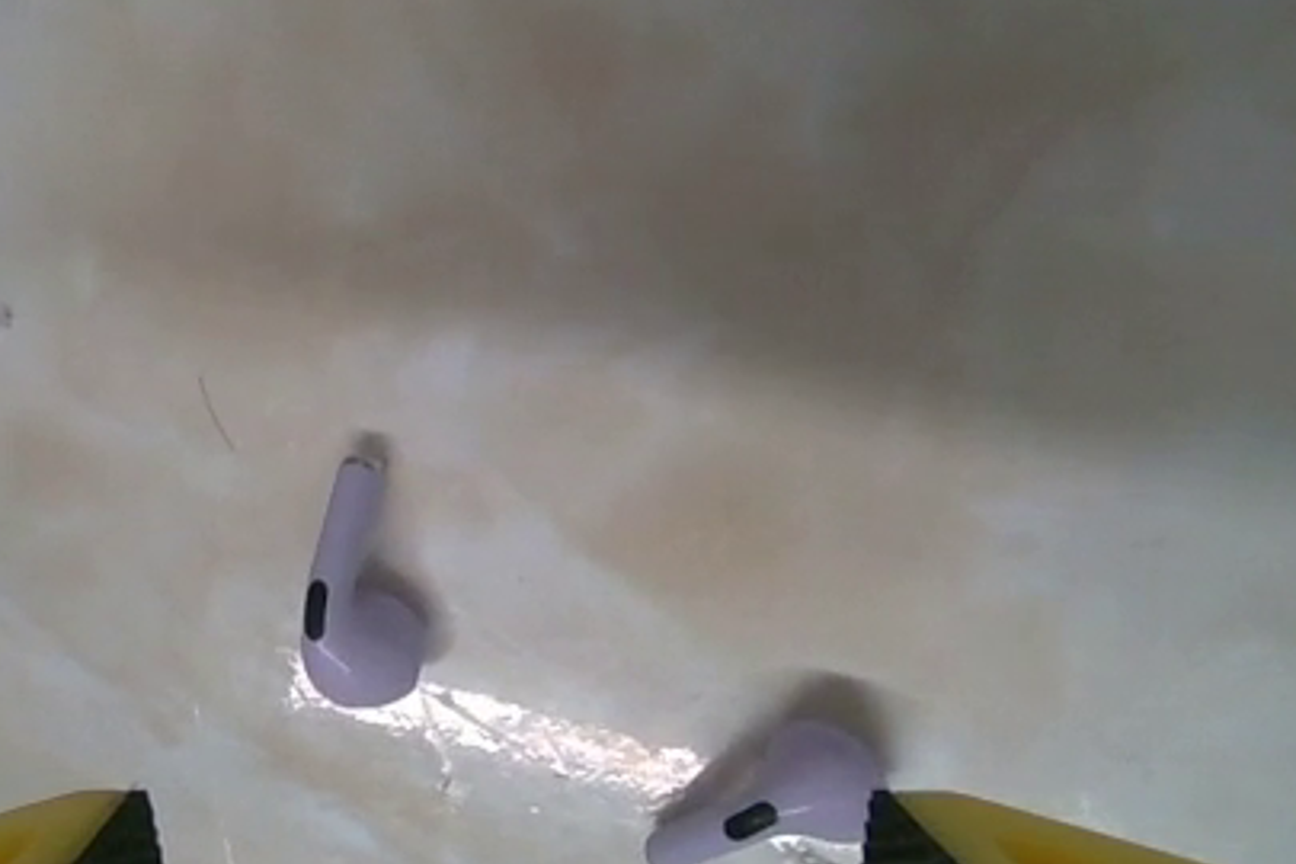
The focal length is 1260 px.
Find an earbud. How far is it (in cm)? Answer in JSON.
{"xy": [366, 638], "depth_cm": 16.6}
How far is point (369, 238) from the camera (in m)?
0.167
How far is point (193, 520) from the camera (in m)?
0.181
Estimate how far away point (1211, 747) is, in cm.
14.6
